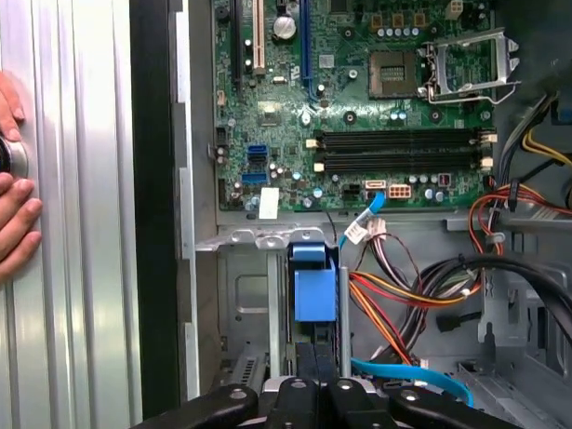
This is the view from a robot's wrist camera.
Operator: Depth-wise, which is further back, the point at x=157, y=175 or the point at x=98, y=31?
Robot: The point at x=98, y=31
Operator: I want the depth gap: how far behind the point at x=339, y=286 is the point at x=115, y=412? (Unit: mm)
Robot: 156 mm
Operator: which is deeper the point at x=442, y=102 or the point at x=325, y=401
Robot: The point at x=442, y=102
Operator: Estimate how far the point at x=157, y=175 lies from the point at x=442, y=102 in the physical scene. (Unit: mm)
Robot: 252 mm
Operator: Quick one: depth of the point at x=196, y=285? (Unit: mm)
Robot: 183 mm
